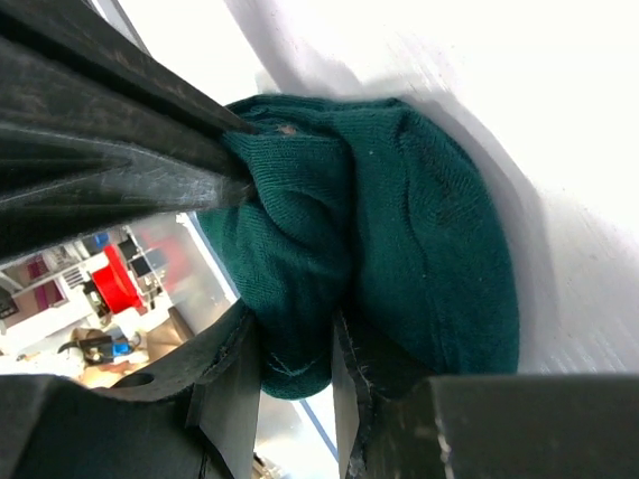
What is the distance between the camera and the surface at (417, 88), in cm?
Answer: Somewhere near 8.6 centimetres.
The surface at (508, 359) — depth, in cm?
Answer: Depth: 9.6 centimetres.
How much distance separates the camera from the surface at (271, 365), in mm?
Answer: Roughly 126 millimetres from the viewpoint.
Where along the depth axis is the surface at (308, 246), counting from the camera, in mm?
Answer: 109 millimetres.
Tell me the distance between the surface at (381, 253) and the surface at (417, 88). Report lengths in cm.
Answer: The distance is about 3.9 centimetres.
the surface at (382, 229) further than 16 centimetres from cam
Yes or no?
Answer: no
